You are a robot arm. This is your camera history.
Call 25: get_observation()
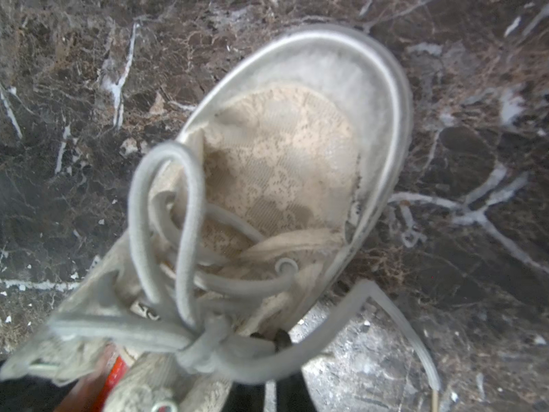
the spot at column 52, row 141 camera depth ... 19 centimetres
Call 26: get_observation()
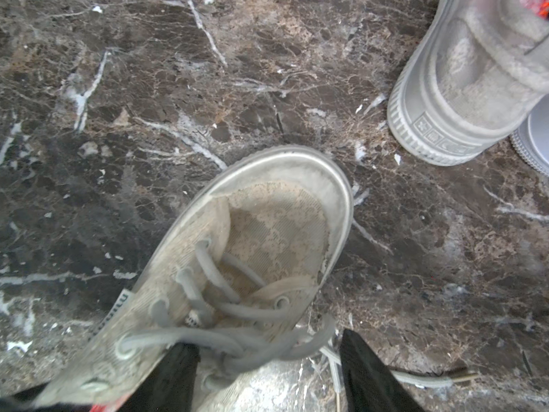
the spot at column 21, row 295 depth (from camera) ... 17 centimetres
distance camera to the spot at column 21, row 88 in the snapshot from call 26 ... 19 centimetres
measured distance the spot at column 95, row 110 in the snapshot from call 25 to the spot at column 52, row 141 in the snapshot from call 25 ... 5 centimetres
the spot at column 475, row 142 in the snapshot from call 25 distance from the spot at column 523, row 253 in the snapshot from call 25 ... 5 centimetres
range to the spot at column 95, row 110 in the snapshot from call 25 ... 18 centimetres
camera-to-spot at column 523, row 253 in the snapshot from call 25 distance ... 11 centimetres
